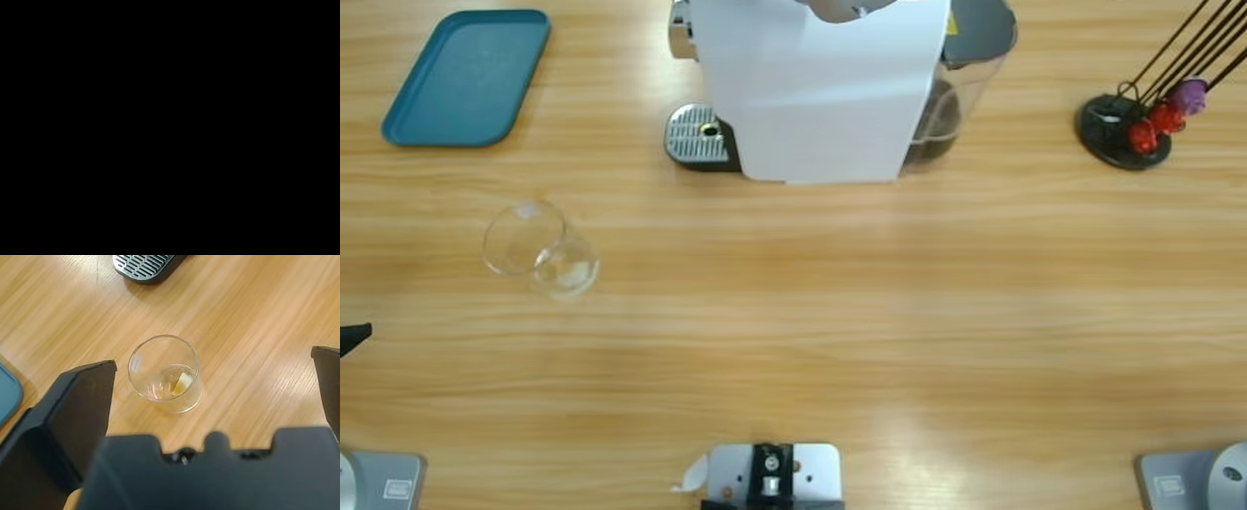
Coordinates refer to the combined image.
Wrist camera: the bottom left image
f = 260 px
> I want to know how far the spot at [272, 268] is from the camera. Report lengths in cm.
36.3 cm
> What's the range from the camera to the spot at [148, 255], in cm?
38.1 cm
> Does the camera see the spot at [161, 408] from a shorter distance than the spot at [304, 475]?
no
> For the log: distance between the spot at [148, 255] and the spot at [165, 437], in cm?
26.1 cm
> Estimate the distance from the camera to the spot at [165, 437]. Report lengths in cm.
32.5 cm
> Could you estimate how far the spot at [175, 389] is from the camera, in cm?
33.9 cm
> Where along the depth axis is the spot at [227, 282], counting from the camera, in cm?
37.2 cm
